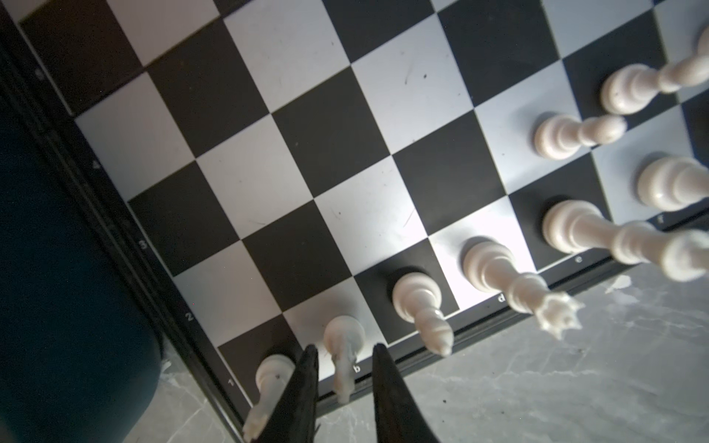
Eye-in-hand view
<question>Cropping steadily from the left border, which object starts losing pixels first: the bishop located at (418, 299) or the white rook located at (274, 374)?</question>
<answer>the white rook</answer>
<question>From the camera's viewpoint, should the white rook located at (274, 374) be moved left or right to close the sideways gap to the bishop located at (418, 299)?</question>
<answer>right</answer>
